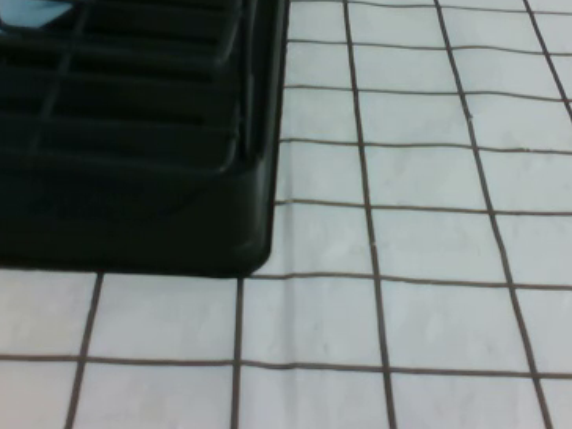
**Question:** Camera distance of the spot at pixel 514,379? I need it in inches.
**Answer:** 13.5 inches.

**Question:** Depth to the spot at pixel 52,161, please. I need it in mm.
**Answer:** 346 millimeters.

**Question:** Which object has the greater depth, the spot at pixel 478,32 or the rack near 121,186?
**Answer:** The spot at pixel 478,32.

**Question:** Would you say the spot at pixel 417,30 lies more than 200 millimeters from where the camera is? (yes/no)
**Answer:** Yes.

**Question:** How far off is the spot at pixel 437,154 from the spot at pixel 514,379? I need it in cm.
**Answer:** 12.5 centimeters.

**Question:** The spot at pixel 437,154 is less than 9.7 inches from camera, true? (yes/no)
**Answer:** No.

